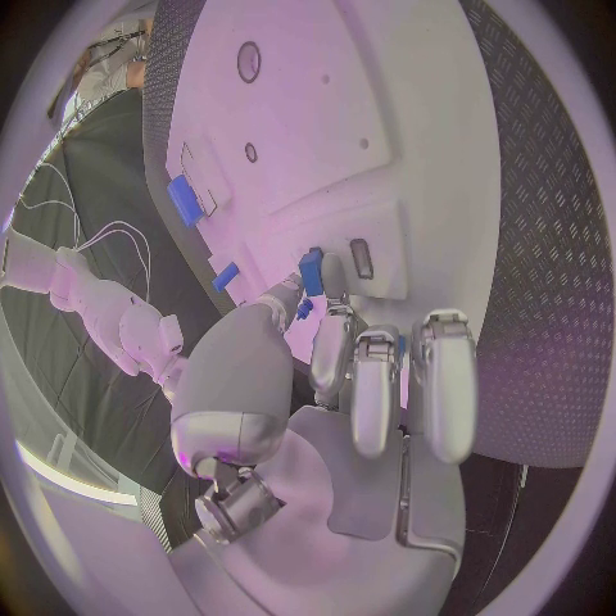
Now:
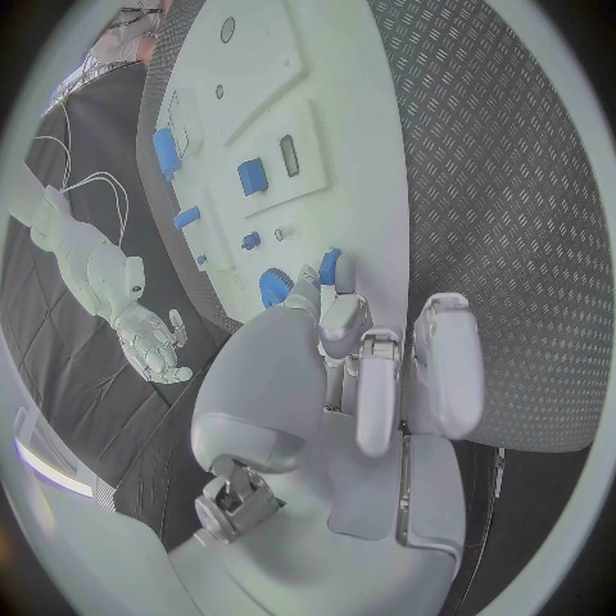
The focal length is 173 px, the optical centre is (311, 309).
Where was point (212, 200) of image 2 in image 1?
[253, 259]
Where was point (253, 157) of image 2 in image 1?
[310, 239]
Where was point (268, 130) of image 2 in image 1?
[332, 216]
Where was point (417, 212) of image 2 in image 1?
[486, 322]
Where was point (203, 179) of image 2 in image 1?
[238, 235]
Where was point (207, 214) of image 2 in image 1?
[248, 273]
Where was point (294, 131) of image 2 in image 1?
[371, 232]
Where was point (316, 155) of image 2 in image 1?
[397, 266]
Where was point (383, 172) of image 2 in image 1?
[465, 292]
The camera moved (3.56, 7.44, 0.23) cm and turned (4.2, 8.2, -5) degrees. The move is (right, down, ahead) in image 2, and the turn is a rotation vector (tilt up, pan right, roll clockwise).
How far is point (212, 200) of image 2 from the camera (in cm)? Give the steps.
In image 1: (253, 259)
Lens distortion: too large to triangulate
Depth ≈ 19.3 cm
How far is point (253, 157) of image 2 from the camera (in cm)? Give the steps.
In image 1: (310, 239)
Lens distortion: too large to triangulate
Depth ≈ 12.7 cm
